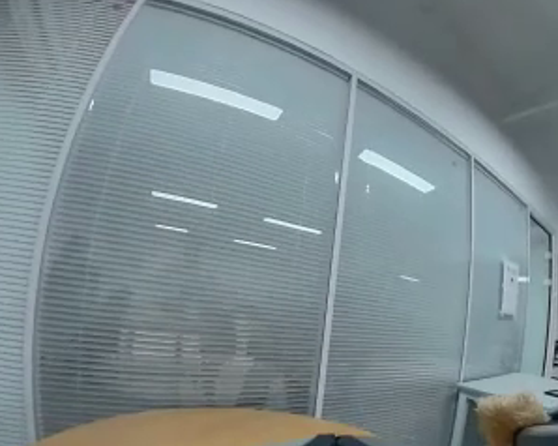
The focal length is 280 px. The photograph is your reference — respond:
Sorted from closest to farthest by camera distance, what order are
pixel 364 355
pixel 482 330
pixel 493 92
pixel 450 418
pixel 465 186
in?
pixel 364 355 < pixel 450 418 < pixel 482 330 < pixel 465 186 < pixel 493 92

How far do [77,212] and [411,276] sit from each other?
1509 mm

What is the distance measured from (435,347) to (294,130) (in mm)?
1396

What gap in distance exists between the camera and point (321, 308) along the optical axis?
115.9 cm

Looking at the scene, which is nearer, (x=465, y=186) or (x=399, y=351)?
(x=399, y=351)

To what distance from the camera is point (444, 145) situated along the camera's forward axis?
5.854 feet

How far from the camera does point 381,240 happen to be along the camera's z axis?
4.444ft

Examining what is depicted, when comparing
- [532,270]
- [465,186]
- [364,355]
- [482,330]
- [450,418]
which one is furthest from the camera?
[532,270]

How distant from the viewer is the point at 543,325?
2122mm

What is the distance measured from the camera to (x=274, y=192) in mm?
1212

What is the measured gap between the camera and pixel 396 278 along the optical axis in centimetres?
133.8

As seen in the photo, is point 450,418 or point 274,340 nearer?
point 274,340

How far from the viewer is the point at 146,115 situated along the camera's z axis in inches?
43.25

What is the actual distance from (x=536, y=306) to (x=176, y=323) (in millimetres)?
3212

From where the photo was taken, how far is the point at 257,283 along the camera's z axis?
3.580 ft

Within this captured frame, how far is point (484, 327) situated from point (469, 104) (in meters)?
1.888

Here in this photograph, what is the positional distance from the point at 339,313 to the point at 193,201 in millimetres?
758

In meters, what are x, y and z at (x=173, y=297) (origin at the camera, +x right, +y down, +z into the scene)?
(-0.381, 0.247, 0.973)

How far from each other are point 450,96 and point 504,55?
88.0 centimetres

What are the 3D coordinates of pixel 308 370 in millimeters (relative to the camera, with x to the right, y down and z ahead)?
(108, 611, 1069)

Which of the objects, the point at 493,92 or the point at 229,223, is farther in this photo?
the point at 493,92

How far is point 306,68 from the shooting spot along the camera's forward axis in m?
1.443

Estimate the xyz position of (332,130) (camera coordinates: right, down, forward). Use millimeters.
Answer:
(251, -464, 1402)
